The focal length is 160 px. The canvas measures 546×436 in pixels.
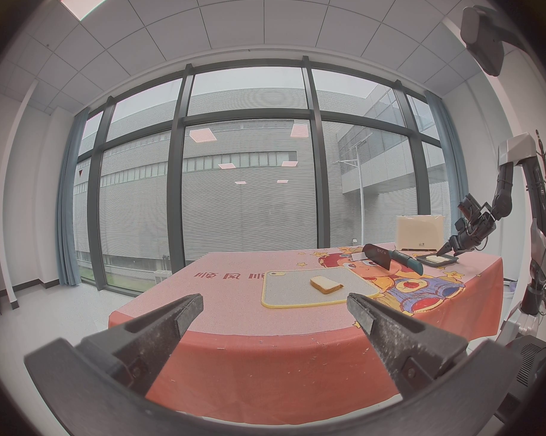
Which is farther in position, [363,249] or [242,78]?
[242,78]

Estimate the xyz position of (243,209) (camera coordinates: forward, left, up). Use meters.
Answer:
(1.546, 0.295, 0.084)

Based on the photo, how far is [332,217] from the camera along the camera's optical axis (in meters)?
1.531

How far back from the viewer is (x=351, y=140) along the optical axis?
1548 millimetres

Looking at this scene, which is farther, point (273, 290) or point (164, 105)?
point (164, 105)

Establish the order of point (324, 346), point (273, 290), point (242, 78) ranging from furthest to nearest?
point (242, 78), point (273, 290), point (324, 346)

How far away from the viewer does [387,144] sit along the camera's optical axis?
157.2cm

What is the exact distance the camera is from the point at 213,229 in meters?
1.534

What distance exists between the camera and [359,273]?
1.356 feet

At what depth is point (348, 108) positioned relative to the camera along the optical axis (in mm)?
1527

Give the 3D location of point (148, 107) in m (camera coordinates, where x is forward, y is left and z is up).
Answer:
(1.406, 1.606, 1.455)

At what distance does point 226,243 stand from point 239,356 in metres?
1.443

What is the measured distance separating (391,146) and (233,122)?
1.915m

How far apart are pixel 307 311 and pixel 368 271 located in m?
0.283

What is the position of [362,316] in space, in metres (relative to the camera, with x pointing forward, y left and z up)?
(0.077, -0.054, -0.059)

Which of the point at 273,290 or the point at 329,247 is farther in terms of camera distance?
the point at 329,247

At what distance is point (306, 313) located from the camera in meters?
0.250

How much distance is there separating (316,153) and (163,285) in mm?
1573

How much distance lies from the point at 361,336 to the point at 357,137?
6.390 ft

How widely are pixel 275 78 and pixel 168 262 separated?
8.244 feet

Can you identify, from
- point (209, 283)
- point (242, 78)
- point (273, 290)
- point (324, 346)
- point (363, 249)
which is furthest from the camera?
point (242, 78)

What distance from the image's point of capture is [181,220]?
4.908 ft

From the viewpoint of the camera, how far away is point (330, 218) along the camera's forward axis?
5.011 feet
